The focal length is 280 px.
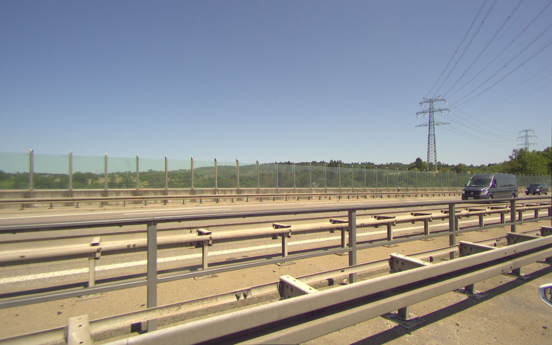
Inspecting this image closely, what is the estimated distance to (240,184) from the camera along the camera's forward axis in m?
25.4

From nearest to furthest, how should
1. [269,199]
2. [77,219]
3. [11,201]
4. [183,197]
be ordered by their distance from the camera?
1. [77,219]
2. [11,201]
3. [183,197]
4. [269,199]

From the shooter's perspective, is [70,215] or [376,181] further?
[376,181]

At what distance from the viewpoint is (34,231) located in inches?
337

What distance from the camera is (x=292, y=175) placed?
28417mm

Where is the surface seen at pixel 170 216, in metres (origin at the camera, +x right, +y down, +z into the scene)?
(-4.81, 1.79, 12.71)

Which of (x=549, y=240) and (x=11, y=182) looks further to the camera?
(x=11, y=182)

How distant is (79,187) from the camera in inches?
749

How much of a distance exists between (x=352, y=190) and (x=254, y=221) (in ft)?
71.5

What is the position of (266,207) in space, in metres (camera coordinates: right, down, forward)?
(-0.72, 1.92, 17.24)

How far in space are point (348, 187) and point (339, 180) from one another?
1.49m

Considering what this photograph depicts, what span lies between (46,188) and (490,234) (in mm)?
22990

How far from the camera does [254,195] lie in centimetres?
2458

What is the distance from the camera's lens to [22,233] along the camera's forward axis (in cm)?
817

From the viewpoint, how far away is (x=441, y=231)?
7.62 m

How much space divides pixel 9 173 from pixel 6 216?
5867 millimetres

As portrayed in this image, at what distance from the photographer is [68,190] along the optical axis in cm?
1869

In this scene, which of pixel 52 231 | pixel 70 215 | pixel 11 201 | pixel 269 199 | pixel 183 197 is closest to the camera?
pixel 52 231

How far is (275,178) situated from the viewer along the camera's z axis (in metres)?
27.3

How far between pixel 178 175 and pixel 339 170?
33445 mm

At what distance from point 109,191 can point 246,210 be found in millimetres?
11439

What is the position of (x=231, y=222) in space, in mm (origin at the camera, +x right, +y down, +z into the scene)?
(-1661, 1669, 10195)
